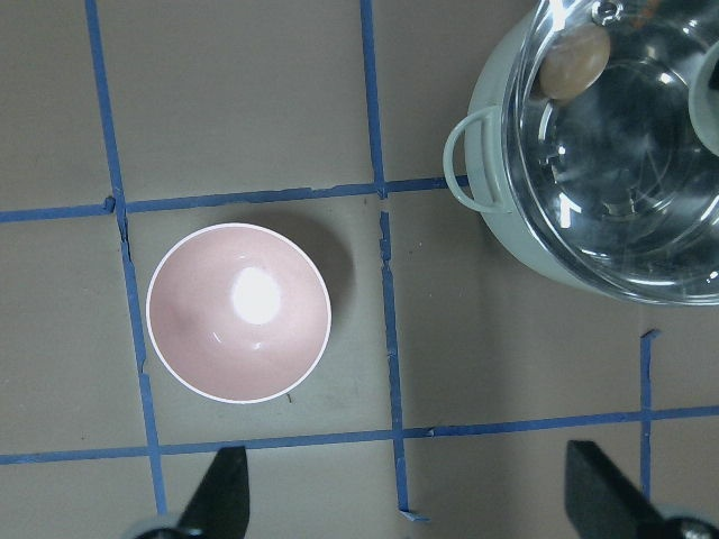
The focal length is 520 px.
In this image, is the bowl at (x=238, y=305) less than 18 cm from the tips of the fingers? No.
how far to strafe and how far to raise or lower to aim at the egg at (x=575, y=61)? Right 14.3 cm, then up 18.7 cm.
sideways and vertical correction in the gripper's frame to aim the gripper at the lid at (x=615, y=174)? Right 19.2 cm, then up 10.6 cm.
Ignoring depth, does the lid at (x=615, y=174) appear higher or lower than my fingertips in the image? Higher.
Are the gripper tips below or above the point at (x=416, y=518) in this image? Above.
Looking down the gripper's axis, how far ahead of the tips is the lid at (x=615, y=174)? 28.0 cm.
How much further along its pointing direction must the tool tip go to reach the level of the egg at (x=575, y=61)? 24.9 cm.
